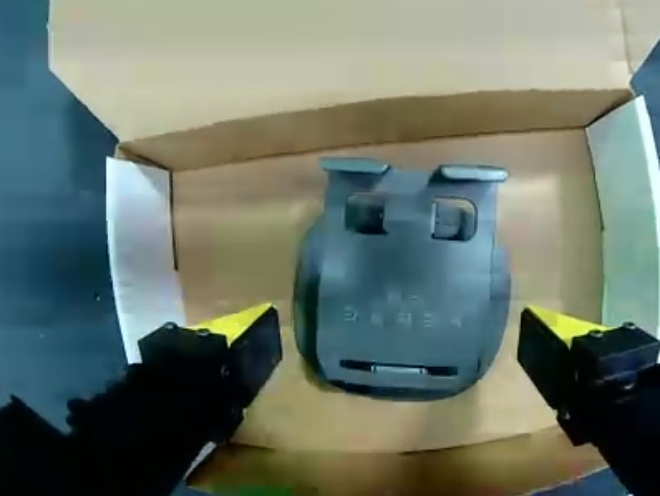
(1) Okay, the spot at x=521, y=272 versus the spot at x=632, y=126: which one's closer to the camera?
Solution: the spot at x=632, y=126
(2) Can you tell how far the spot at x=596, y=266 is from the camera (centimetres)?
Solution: 11.2 centimetres
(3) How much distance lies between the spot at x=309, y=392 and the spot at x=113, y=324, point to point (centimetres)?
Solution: 11.4 centimetres
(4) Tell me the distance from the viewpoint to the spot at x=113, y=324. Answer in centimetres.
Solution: 16.5 centimetres
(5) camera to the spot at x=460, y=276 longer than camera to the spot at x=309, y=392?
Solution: nope
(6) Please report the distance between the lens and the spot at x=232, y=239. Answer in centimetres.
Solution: 14.3 centimetres
